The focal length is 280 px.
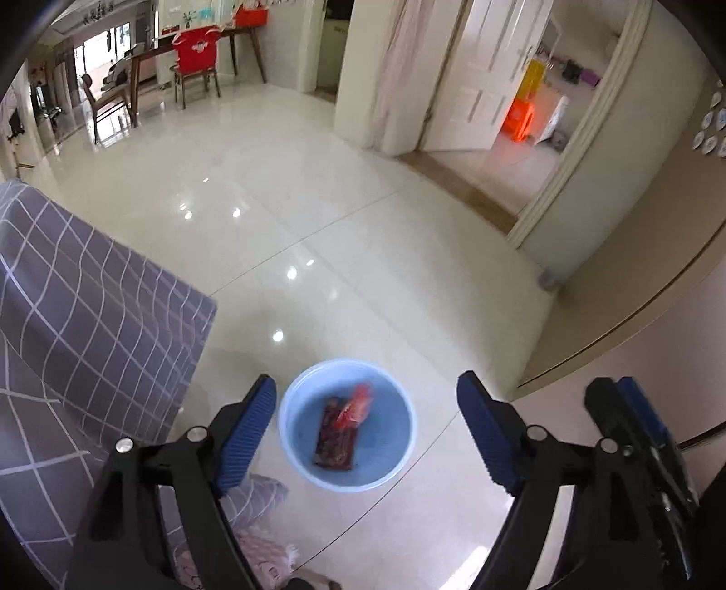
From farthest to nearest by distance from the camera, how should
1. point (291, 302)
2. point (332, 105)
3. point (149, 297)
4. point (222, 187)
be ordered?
point (332, 105) → point (222, 187) → point (291, 302) → point (149, 297)

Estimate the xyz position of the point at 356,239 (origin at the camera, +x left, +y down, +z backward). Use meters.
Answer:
(0.034, -0.231, -0.990)

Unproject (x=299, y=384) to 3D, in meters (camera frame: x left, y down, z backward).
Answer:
(0.112, 0.135, -0.449)

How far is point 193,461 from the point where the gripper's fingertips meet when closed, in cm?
8.7

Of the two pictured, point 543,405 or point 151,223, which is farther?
point 151,223

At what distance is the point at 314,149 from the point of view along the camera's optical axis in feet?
4.293

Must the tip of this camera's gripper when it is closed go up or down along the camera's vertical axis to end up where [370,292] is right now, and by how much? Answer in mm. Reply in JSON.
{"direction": "up", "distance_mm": 69}

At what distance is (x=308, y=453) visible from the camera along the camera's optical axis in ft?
1.893

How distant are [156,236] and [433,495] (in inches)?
50.64

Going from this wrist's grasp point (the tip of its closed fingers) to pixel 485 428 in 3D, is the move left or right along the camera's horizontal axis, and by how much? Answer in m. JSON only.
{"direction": "right", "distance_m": 0.043}

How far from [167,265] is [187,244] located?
111mm

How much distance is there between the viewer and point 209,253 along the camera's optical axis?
848 mm

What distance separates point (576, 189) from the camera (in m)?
0.789

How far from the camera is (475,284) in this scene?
98.4cm

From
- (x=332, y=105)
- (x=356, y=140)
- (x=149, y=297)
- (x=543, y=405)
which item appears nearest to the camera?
(x=149, y=297)

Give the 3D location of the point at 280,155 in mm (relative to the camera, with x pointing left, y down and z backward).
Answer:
(439, -755, -1237)

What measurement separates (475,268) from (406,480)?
795 millimetres

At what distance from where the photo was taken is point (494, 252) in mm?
1115

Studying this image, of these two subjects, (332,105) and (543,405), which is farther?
(332,105)

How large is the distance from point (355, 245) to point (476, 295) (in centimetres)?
47.4

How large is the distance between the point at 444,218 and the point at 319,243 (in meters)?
0.575

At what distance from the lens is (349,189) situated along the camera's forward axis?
115.3cm

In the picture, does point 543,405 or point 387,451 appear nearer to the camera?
point 387,451

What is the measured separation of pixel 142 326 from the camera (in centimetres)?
21.8

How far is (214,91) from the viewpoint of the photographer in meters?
1.817

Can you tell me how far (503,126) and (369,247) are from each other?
2.451 metres

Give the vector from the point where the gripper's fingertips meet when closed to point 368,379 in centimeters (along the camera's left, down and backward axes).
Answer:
(-0.4, 11.1, -39.6)
